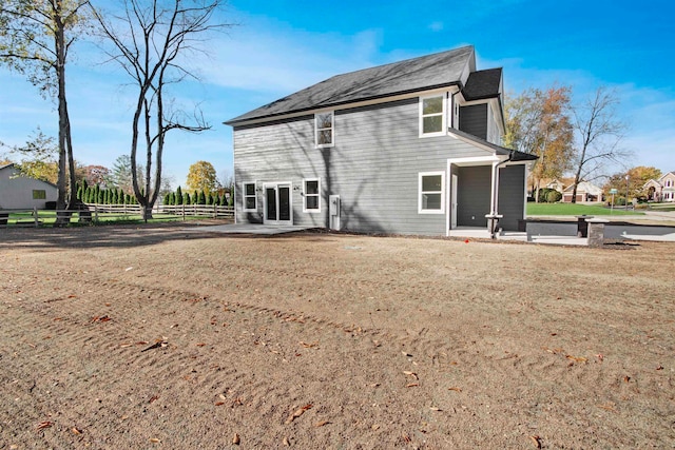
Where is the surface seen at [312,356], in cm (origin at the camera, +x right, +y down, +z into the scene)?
(-24, 126, 312)

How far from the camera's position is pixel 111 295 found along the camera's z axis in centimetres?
502

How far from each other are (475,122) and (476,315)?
1174cm

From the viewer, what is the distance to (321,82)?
18328mm

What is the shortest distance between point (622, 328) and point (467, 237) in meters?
8.17

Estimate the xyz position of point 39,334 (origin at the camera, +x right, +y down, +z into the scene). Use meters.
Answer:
(-3.32, 1.22, 3.65)

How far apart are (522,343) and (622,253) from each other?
24.4ft

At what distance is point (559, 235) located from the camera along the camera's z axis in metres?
12.2

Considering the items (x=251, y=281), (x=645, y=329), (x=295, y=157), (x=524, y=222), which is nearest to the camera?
(x=645, y=329)

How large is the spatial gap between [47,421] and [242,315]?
2.11 m

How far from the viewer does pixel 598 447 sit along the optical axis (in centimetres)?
198

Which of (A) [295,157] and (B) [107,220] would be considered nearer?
(A) [295,157]

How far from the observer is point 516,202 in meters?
13.5

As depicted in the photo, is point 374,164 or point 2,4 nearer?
point 374,164

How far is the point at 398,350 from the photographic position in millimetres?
3240

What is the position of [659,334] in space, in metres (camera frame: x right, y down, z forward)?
(3.50, 1.19, 3.55)

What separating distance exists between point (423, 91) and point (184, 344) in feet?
38.7

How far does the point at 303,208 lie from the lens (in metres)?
15.7

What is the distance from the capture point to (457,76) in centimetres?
1171

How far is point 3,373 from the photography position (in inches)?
112

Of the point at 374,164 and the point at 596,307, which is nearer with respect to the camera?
the point at 596,307

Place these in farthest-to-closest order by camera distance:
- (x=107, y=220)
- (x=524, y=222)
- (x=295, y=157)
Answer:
1. (x=107, y=220)
2. (x=295, y=157)
3. (x=524, y=222)

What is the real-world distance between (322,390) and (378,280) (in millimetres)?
3369
